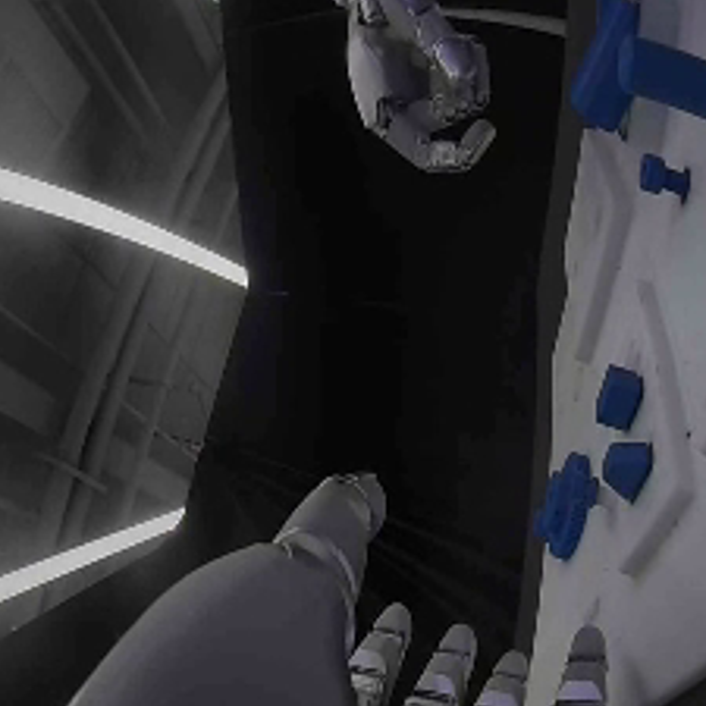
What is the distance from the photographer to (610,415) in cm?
18.6

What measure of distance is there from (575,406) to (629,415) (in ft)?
0.511

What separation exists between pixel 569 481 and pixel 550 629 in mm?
80

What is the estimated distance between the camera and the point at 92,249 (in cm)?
253.6

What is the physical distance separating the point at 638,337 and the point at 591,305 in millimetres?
100

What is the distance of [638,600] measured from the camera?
0.145 metres

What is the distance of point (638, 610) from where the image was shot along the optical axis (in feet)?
0.468

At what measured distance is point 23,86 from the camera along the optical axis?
1.826 meters

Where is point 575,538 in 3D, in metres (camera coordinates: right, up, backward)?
(0.142, -0.082, -0.240)

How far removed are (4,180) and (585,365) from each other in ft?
5.816

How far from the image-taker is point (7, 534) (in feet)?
6.189

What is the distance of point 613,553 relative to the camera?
18.4cm

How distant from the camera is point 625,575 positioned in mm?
163

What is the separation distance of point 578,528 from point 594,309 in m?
0.123

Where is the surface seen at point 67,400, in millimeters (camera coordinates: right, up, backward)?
(-1849, -152, -2401)

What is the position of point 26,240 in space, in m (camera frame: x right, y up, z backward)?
(-1.796, 0.648, -2.018)

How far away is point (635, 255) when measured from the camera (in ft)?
0.769
